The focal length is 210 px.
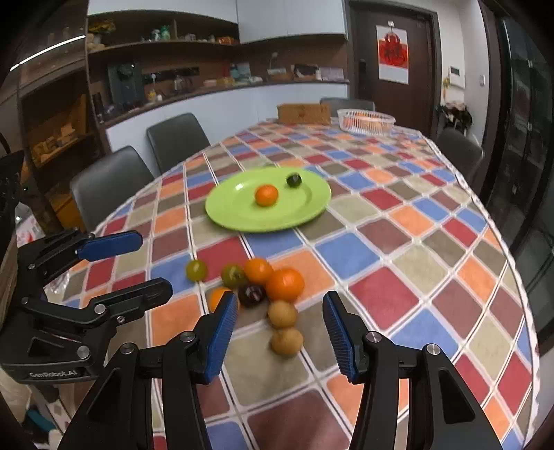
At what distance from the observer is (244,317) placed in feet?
0.69

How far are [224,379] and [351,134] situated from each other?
85.7 centimetres

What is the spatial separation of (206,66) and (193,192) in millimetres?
1996

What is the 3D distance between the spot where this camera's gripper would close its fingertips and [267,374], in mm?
92

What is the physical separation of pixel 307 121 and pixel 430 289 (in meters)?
0.92

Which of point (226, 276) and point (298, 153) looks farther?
point (298, 153)

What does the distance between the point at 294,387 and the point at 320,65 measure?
2364mm

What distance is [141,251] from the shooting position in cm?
30.5

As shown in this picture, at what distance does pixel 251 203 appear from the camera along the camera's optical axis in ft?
1.22

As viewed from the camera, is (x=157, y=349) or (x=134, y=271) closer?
(x=157, y=349)

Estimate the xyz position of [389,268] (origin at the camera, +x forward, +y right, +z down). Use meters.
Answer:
(0.242, 0.137, 0.038)

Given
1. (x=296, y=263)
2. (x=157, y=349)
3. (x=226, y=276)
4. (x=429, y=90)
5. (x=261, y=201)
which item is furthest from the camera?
(x=429, y=90)

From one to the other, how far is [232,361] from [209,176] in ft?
1.47

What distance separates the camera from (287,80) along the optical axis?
64.69 inches

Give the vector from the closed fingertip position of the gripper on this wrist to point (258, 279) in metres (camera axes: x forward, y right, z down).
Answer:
(0.096, -0.025, 0.008)

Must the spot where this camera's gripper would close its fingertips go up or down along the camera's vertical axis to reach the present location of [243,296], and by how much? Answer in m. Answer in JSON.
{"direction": "down", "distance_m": 0.022}

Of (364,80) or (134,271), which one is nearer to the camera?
(134,271)

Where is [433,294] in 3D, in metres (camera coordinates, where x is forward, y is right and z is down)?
(0.203, 0.185, 0.068)

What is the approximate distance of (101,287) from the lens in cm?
24.6

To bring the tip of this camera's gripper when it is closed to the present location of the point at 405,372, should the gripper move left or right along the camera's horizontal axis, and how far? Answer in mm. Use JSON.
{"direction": "right", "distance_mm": 48}

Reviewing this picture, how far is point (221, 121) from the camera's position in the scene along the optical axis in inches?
55.60

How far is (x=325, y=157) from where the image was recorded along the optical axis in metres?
0.53

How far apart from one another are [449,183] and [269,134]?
666 mm

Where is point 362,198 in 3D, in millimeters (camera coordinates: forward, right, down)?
(366, 149, -73)

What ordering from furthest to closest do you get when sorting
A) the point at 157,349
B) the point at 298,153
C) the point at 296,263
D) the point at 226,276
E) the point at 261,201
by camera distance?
the point at 298,153, the point at 261,201, the point at 296,263, the point at 226,276, the point at 157,349

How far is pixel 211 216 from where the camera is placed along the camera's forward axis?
320 mm

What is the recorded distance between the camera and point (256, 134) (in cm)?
81.2
